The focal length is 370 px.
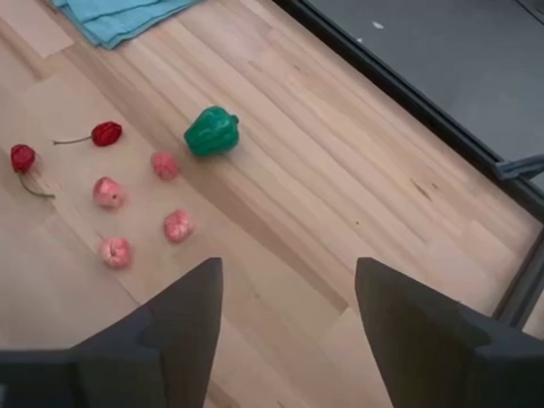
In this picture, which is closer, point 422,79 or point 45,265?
point 45,265

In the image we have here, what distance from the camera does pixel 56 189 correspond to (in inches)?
13.60

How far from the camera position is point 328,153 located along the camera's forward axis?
0.427m

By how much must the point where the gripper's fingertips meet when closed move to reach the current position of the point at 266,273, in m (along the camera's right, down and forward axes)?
(-0.012, 0.048, 0.245)

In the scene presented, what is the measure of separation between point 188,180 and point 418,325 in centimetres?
33.0

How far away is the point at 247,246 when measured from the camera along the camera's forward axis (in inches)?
14.26

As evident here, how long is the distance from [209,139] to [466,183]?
1.029 ft

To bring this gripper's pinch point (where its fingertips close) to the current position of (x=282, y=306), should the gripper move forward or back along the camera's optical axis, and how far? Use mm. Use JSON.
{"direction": "forward", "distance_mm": 236}

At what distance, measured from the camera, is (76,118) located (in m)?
0.381

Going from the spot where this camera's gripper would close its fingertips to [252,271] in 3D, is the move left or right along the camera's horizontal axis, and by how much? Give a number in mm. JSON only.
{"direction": "left", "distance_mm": 26}

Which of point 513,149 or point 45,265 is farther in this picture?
point 513,149

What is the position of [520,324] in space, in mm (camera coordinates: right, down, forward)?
(247, 120, 367)

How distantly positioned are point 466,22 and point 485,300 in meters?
2.166

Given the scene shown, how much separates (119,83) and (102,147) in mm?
87

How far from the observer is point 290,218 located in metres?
0.385

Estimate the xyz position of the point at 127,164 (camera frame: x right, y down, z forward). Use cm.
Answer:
(-14.8, -4.0, 37.1)

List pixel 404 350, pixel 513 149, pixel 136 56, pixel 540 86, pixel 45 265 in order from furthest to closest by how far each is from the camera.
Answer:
pixel 540 86 > pixel 513 149 > pixel 136 56 > pixel 45 265 > pixel 404 350

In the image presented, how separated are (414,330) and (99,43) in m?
0.470

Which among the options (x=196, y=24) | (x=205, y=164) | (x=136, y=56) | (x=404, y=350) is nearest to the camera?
(x=404, y=350)

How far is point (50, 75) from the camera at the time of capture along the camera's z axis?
395mm

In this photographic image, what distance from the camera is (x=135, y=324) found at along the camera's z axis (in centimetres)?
6.4

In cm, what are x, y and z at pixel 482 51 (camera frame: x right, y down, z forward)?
(111.7, -81.1, 197.1)

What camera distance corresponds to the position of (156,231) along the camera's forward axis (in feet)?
1.148

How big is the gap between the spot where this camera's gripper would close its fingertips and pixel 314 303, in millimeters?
257

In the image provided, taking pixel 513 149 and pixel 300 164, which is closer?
pixel 300 164

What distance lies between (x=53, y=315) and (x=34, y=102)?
0.226 m

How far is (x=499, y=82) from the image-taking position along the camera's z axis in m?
1.897
